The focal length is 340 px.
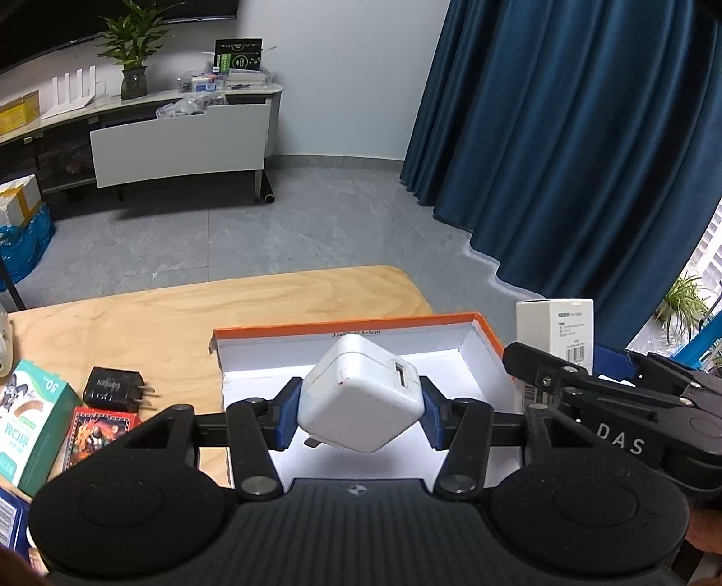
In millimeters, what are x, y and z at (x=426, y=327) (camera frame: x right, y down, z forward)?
(59, 16, 290)

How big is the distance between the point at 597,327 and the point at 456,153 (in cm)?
85.2

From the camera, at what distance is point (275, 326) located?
245mm

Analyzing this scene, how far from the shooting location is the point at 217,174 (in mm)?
1345

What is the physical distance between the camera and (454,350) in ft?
1.039

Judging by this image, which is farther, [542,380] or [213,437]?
[542,380]

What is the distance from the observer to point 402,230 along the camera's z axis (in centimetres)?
128.9

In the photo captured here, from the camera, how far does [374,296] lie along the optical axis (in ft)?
1.208

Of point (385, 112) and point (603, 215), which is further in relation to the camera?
point (385, 112)

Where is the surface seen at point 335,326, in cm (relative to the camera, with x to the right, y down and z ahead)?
(-1.8, 1.3, 26.1)

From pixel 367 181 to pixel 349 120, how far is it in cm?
32.4

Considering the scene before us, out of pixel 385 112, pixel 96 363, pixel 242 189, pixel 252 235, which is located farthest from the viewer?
pixel 385 112

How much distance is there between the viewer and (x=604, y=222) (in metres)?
0.761

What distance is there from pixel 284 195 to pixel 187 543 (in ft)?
4.621

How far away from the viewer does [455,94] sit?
3.716ft

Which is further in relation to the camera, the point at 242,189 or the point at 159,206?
the point at 242,189

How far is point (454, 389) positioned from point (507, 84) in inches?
47.73

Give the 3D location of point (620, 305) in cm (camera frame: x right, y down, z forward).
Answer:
(72.0, -1.0, 72.2)

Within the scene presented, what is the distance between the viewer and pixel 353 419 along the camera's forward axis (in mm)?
124

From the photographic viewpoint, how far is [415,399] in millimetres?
123

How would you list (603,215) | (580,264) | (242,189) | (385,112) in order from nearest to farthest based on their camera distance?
(603,215), (580,264), (242,189), (385,112)

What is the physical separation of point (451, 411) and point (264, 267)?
93.2 cm

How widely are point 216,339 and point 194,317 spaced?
0.276 ft
